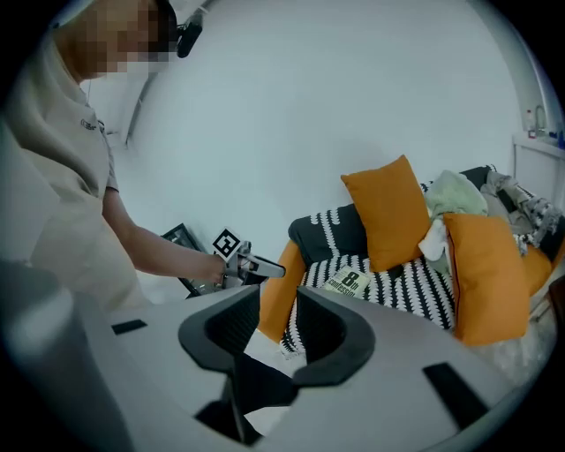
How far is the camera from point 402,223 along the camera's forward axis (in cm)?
48.1

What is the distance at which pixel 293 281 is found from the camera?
724 millimetres

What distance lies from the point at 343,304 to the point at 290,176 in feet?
2.571

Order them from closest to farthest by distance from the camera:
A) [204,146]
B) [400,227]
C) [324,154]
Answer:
1. [400,227]
2. [324,154]
3. [204,146]

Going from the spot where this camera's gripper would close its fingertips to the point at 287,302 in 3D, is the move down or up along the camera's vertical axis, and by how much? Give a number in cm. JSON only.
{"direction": "down", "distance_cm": 34.3}

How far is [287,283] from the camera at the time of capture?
26.74 inches

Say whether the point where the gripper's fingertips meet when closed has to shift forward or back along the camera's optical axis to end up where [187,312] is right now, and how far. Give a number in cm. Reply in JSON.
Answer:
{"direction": "back", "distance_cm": 5.0}

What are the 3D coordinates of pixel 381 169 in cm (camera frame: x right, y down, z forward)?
(47.2, -26.9, 52.5)

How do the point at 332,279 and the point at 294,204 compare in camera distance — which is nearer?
the point at 332,279

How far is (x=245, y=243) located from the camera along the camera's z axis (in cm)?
32.6

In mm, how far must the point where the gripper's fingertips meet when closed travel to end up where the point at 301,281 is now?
742

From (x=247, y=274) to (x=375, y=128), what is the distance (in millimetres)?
851

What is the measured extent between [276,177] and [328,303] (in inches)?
31.95

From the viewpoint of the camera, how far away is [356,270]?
0.605m

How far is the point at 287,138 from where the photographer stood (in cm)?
68.1

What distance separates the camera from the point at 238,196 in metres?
0.957

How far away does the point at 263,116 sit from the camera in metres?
0.659

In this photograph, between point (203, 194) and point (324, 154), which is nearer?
point (324, 154)

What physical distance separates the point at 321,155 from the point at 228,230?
63.5cm

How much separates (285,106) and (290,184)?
18.01 inches

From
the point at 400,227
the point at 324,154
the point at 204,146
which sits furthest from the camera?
the point at 204,146

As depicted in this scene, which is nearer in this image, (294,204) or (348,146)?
(348,146)

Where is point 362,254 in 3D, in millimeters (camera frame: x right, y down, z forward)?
(468, 174, 711)

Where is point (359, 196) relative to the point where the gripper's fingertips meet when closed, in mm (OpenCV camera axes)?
(360, -185, 451)

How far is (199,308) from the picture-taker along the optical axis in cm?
6.3

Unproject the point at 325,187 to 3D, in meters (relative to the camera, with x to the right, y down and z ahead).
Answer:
(0.245, -0.218, 0.737)

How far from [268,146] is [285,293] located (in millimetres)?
841
